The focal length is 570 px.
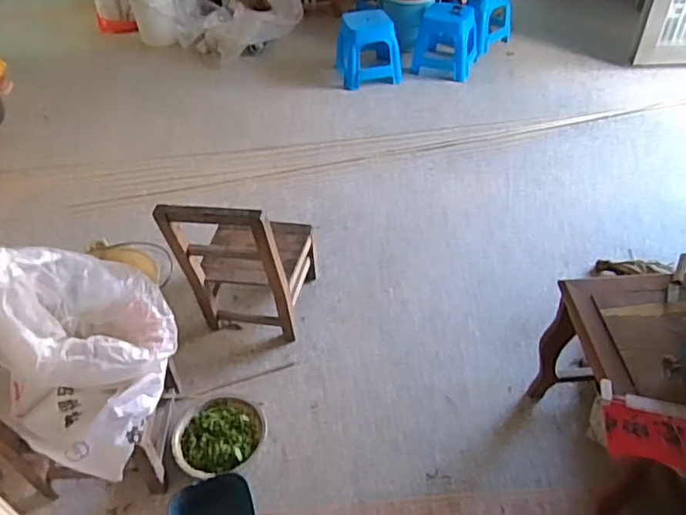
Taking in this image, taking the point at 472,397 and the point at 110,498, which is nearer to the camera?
the point at 110,498

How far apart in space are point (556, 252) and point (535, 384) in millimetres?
684

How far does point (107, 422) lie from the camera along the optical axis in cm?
137.7

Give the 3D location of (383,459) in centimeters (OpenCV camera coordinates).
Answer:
(11.6, 57.0, 161.7)

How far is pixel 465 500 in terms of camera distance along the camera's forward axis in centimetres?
152.1

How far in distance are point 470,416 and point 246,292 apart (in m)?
0.881

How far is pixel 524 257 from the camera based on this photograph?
7.121 ft

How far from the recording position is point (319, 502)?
1.534 meters

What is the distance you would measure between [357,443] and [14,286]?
3.197 feet

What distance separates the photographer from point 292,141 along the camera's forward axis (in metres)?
2.776

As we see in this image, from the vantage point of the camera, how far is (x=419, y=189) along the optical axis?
8.124 ft

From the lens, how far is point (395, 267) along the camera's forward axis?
2154 mm

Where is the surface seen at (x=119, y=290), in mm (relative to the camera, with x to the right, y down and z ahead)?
(-555, 83, 1450)

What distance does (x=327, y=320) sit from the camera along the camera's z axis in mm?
1944

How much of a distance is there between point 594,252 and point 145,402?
1.717 metres

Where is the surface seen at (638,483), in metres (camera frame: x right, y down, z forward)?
(0.747, 0.571, 1.418)

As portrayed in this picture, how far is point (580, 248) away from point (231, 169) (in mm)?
1525

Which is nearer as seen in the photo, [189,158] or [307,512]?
[307,512]

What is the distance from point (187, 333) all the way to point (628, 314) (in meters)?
1.339

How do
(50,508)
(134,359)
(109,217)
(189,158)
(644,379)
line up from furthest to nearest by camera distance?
(189,158) → (109,217) → (50,508) → (134,359) → (644,379)

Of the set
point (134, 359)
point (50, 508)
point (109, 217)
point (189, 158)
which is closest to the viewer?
point (134, 359)

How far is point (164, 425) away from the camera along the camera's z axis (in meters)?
1.633
